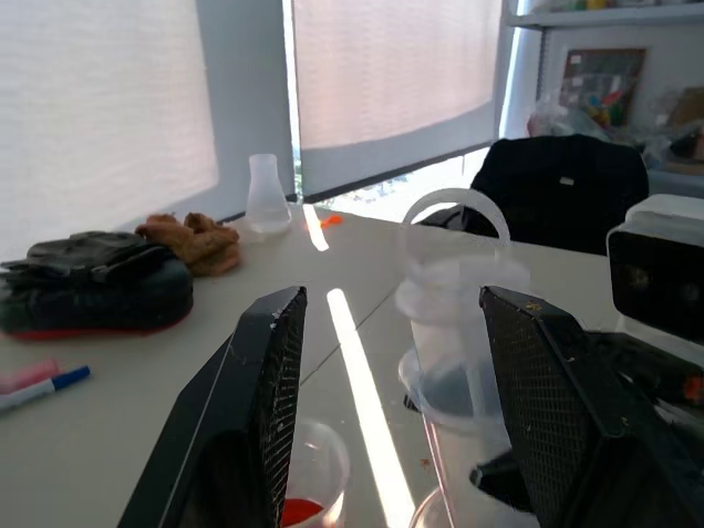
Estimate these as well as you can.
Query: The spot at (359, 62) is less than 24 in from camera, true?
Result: no
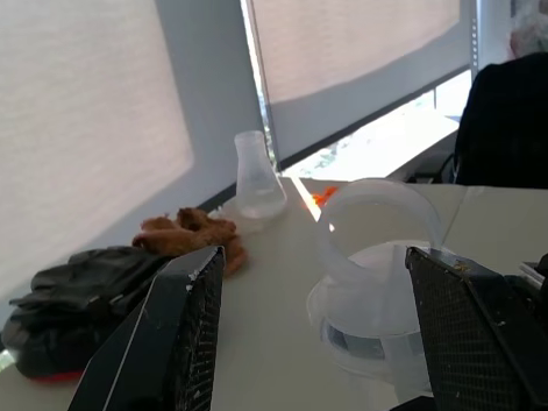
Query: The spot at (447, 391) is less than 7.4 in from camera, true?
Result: yes
